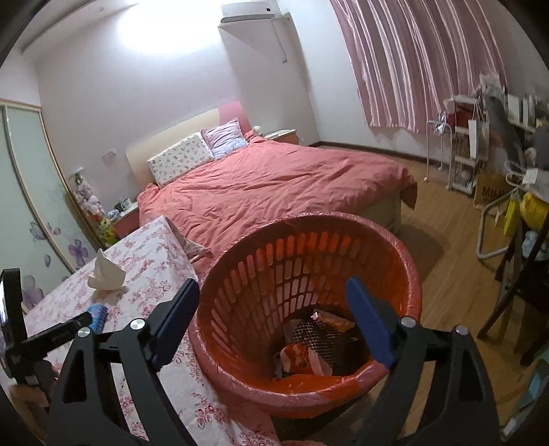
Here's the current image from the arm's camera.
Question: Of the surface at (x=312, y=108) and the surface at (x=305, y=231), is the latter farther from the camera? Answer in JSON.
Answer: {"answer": false}

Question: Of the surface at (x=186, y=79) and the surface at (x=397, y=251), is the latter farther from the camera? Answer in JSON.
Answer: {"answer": false}

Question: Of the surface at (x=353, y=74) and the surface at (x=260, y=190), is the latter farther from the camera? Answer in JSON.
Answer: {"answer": false}

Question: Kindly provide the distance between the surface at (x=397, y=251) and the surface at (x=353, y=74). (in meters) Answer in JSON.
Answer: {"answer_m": 2.52}

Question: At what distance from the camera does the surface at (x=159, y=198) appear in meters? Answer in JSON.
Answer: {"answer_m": 1.59}

